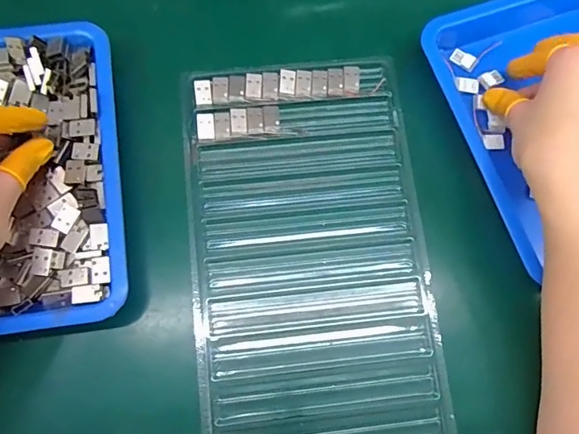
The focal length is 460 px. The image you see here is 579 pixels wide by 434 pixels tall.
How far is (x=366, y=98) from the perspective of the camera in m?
0.36

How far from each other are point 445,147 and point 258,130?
158 mm

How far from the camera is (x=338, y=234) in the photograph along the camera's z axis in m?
0.34

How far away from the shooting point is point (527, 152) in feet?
0.89

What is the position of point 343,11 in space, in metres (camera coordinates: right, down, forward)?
(0.047, -0.173, 0.411)

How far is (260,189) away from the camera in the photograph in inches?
13.49

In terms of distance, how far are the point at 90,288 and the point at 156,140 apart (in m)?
0.12

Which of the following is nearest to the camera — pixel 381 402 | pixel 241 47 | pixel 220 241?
pixel 381 402

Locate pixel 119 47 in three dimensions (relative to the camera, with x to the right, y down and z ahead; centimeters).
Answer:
(-12.7, -12.6, 36.8)

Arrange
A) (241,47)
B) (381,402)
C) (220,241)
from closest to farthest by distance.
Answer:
(381,402)
(220,241)
(241,47)

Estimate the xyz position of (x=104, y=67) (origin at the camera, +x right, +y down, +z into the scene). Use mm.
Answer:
(-130, -104, 342)

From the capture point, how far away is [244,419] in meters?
0.29

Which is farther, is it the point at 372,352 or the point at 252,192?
the point at 252,192

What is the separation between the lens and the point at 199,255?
0.32 m

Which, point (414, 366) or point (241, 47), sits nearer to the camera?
point (414, 366)

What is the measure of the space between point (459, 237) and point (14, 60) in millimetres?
356

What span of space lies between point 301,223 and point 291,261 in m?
0.03

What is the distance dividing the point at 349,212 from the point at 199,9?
21.0 cm

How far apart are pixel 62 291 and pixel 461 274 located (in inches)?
11.39

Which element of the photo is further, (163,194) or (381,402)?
(163,194)

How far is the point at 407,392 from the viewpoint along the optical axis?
0.966ft

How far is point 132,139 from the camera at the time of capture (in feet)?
1.10

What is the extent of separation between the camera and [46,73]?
13.51 inches
